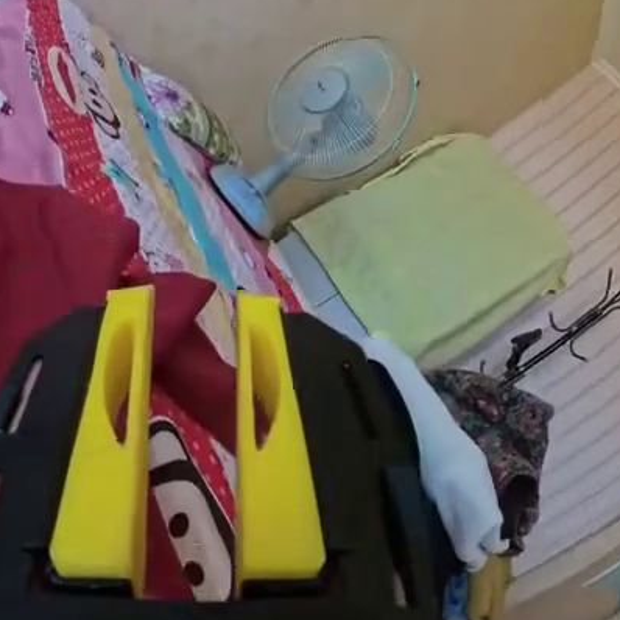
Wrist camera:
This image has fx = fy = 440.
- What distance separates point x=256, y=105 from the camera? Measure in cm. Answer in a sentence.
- Point x=256, y=105 is at a depth of 165 cm.
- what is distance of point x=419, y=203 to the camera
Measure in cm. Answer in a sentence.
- Along the camera's viewing axis, point x=419, y=203 is 242 cm out.
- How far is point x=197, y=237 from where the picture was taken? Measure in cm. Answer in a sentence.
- Point x=197, y=237 sits 80 cm from the camera.
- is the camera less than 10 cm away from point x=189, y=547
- No
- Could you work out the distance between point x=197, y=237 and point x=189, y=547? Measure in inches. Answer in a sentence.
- In the real scene, point x=197, y=237 and point x=189, y=547 are separated by 24 in, point to point.
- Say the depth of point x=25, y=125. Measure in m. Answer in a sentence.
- In camera coordinates, point x=25, y=125 has a depth of 0.43 m.
